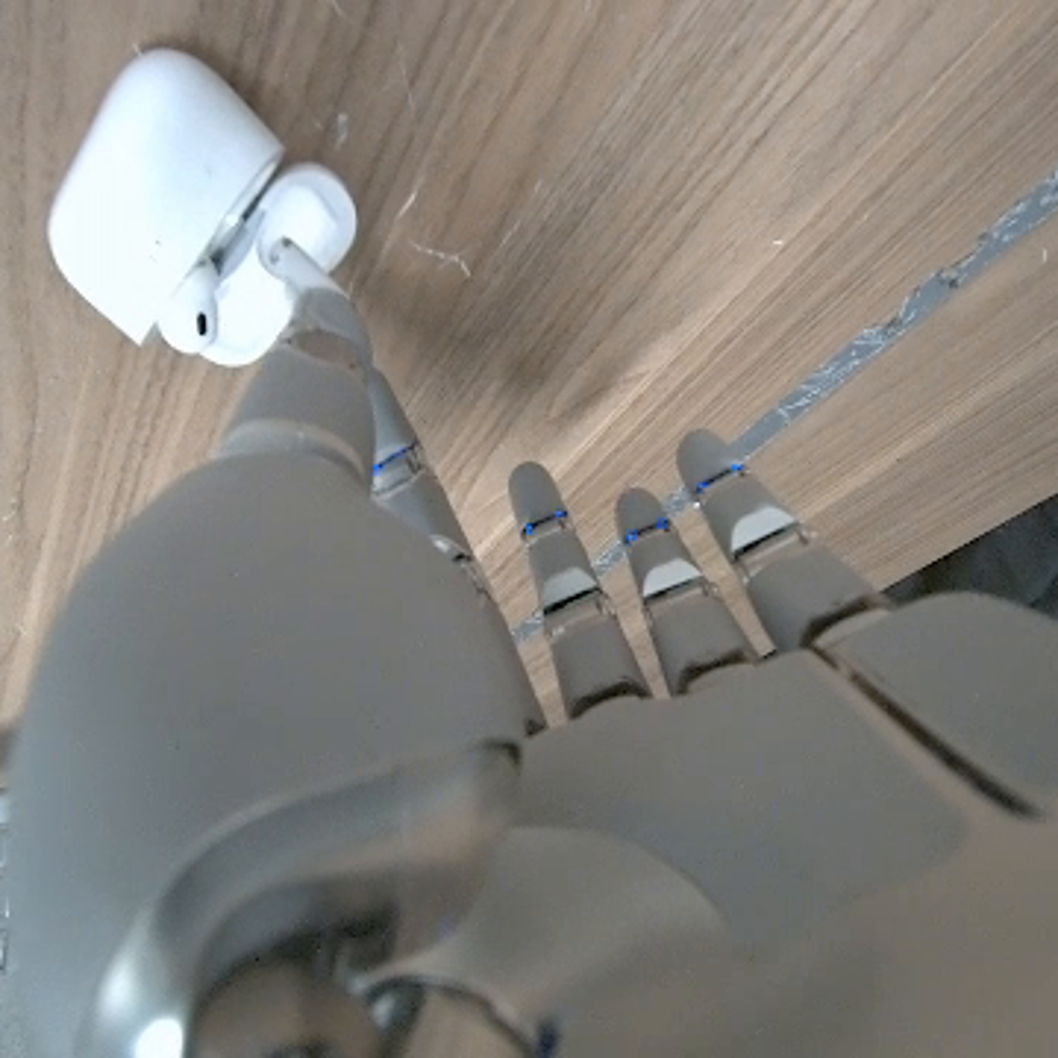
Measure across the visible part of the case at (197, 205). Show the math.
Physical size ≈ 5.6 cm
Edges: (103, 315), (266, 126)
Size in the image = sqrt((266 - 103)^2 + (315 - 126)^2) = 250 px
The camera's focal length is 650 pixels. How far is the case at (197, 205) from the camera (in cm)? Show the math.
Depth = focal length * physical size / size in the image = 650 * 5.6 / 250 = 14.6 cm
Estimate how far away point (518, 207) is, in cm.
18.1
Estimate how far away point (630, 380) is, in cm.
24.8
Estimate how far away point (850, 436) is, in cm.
31.0
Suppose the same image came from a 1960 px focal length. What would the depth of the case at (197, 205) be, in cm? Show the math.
Depth = focal length * physical size / size in the image = 1960 * 5.6 / 250 = 43.9 cm
